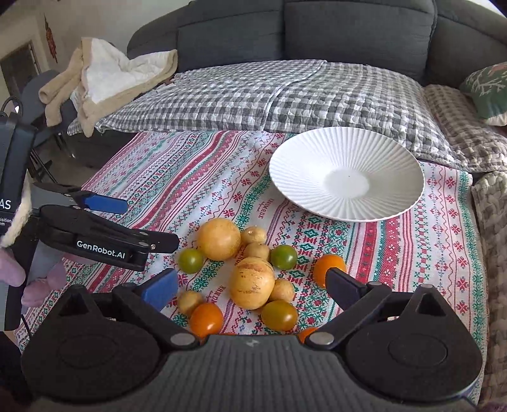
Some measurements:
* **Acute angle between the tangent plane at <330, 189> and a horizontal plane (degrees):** 8
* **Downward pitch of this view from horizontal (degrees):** 44
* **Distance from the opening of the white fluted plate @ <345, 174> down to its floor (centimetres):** 3.4
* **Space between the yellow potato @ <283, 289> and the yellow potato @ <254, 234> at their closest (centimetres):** 5.5
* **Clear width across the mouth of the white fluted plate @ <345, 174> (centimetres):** 19.5
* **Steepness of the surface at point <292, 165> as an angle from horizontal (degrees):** 29
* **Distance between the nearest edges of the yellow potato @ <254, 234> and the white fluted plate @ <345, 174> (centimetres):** 4.4
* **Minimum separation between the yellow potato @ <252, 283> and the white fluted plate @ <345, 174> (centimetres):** 7.9
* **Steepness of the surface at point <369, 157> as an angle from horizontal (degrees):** 24
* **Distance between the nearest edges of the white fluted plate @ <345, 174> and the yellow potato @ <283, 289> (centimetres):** 7.4
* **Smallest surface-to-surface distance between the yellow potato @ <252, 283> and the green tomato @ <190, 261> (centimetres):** 5.9
